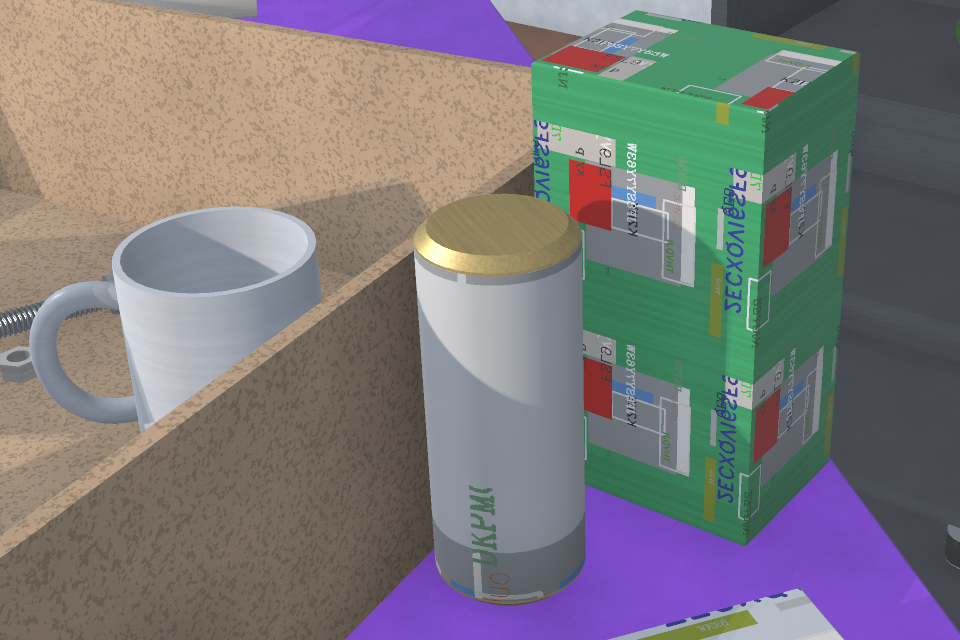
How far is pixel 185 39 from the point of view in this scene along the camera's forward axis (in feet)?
2.464

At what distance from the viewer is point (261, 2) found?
1.153 m

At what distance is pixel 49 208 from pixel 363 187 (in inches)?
8.14

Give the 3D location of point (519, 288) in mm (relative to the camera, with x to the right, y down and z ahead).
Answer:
(12, -10, 485)

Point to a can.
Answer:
(503,394)

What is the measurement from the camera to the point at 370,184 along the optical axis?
2.399ft

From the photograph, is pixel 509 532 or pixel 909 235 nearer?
pixel 509 532

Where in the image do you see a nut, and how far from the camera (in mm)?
[17, 365], 684 mm

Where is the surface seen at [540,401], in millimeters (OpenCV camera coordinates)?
(19, 26, 507)

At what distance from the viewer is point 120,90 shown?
0.789m

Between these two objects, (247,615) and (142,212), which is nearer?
(247,615)

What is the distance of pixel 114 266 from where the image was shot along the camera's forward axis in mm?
586

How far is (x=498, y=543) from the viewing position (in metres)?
0.530

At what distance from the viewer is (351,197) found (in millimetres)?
741

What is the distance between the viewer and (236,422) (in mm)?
456

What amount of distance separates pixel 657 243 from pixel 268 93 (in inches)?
10.52

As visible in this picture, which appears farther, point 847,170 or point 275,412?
point 847,170

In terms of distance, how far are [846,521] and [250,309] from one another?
0.750 feet

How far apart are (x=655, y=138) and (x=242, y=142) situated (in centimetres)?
29.6
